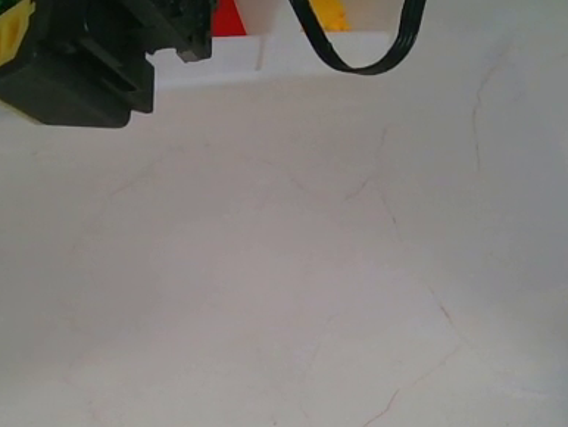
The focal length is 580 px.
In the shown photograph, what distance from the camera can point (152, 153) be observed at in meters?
0.338

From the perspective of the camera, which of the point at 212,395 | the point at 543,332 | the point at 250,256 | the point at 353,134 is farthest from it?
the point at 543,332

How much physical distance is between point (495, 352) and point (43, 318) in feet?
1.064

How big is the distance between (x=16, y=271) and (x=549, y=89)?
560 mm

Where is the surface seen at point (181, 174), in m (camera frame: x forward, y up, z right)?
(0.343, 0.023, -0.061)

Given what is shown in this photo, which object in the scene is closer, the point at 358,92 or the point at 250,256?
the point at 250,256

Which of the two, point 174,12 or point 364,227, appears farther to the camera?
point 364,227

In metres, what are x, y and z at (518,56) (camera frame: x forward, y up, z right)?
(0.622, 0.155, 0.233)

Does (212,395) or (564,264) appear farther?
(564,264)

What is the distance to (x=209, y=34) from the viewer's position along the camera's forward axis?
8.97 inches

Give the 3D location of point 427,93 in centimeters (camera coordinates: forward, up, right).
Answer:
(51.1, 9.9, 11.9)

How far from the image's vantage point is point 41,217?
0.939 ft

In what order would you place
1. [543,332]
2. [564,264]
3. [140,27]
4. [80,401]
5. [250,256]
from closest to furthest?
[140,27] < [80,401] < [250,256] < [543,332] < [564,264]

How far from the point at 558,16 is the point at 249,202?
521 mm

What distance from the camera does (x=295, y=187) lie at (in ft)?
1.276

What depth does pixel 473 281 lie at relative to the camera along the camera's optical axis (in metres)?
0.452

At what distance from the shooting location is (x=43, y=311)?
268 mm

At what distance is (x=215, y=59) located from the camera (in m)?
0.341

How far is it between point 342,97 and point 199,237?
7.01 inches

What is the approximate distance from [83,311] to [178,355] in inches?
2.19

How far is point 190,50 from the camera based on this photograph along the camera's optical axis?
215 millimetres

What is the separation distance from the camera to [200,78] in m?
0.346

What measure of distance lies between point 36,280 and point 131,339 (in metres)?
0.056
